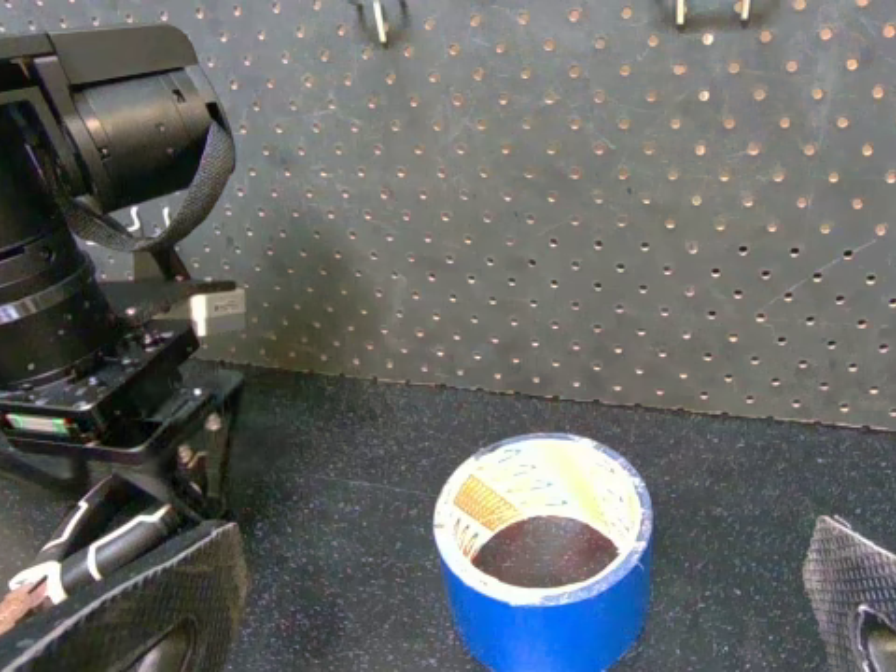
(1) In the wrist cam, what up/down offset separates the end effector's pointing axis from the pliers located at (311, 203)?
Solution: Pliers not found.
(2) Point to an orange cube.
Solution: Orange cube not found.
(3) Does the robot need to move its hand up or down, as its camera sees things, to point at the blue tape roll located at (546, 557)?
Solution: Down.
